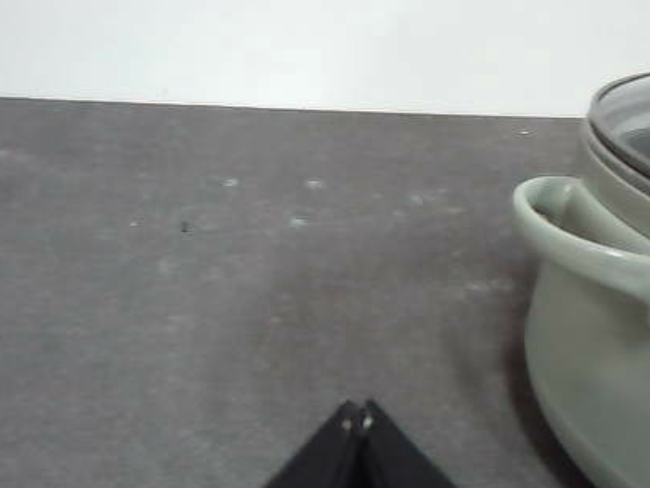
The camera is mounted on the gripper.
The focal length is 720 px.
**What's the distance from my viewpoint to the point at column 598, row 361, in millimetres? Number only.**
252

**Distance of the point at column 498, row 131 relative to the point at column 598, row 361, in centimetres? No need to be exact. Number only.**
50

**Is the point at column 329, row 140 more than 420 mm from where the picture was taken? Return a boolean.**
True

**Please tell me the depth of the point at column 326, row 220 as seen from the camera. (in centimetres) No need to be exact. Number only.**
51

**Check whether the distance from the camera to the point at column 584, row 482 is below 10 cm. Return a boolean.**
False

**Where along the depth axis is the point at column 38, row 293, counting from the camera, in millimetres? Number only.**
405

